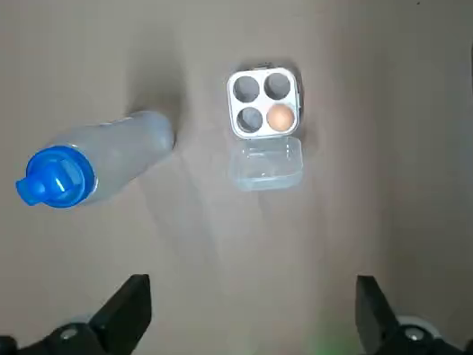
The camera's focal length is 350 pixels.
Say how far the tool tip is from the small egg box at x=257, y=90. Measure in m.
Answer: 0.411 m
Which way must you shift to be aligned with the bottle: left or right?
Answer: left
What left-right shift would put the TCP in line with the brown egg at x=281, y=115 in m?
Answer: right by 0.014 m
